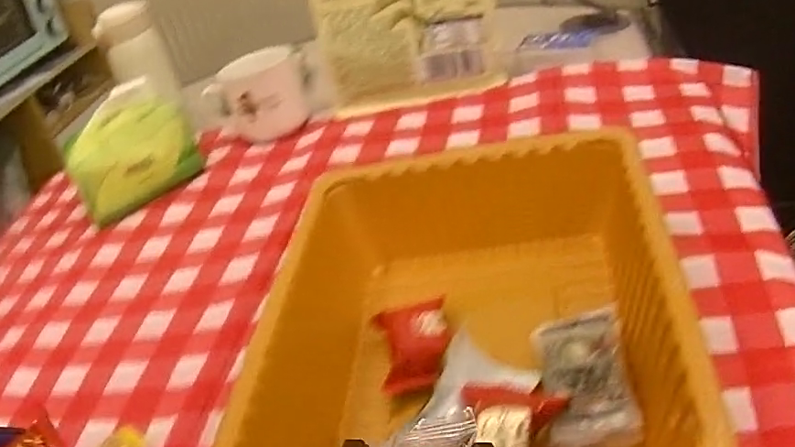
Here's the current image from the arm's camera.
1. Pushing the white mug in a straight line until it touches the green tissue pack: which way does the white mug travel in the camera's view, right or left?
left
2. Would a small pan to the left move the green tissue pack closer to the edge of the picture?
no
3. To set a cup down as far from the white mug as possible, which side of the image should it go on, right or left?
right
